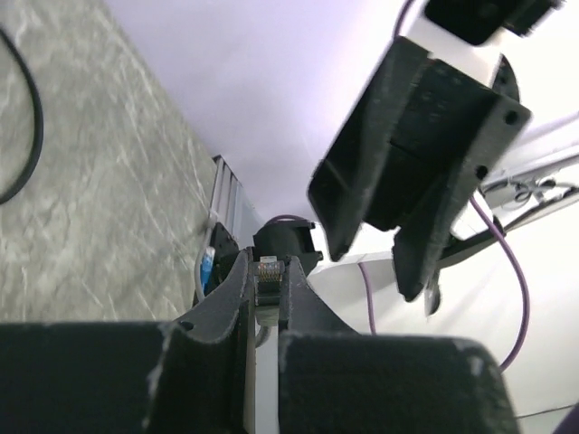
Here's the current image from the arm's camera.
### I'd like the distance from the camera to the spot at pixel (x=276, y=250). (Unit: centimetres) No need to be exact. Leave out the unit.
47

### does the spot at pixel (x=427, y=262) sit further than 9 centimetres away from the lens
Yes.

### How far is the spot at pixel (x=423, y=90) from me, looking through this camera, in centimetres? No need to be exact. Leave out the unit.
20

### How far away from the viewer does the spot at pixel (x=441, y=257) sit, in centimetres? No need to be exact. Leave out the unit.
52

